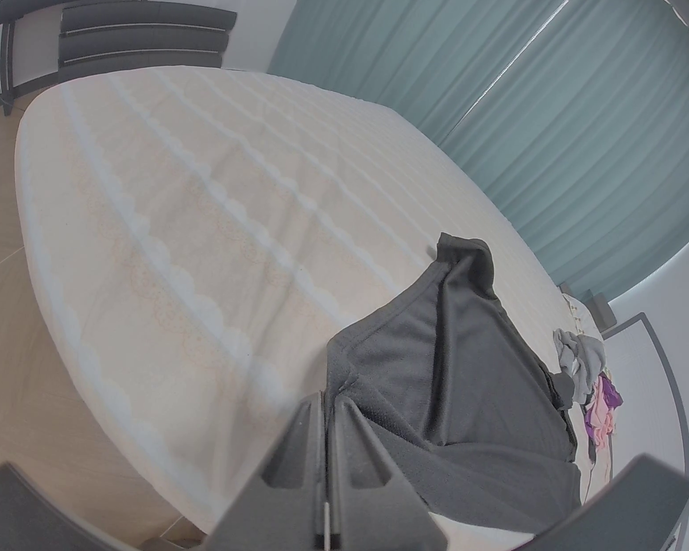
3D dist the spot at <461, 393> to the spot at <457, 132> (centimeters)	160.6
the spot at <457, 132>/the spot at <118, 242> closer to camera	spot at <118, 242>
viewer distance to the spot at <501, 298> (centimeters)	38.7
